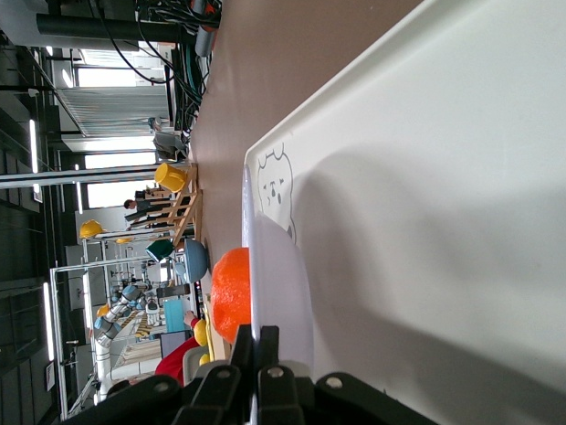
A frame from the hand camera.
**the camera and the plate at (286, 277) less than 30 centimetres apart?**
Yes.

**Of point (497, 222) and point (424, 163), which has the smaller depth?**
Point (497, 222).

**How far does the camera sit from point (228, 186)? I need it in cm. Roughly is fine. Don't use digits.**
Sixty-two centimetres.

